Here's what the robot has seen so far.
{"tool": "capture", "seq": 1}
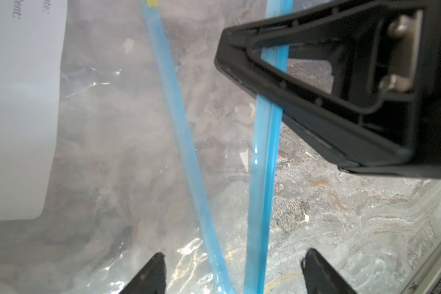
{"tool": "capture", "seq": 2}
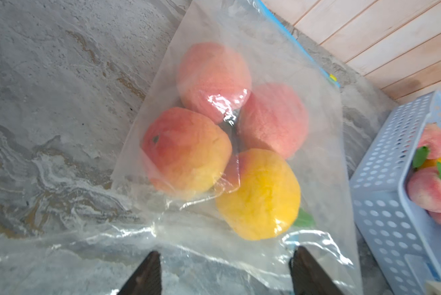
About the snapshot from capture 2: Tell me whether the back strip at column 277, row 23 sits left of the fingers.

No

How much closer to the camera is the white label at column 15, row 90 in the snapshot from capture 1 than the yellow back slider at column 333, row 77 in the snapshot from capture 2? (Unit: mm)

281 mm

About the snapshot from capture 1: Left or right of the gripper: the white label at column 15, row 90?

Left

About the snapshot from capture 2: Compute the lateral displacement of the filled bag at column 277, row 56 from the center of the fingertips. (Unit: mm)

Right by 75 mm

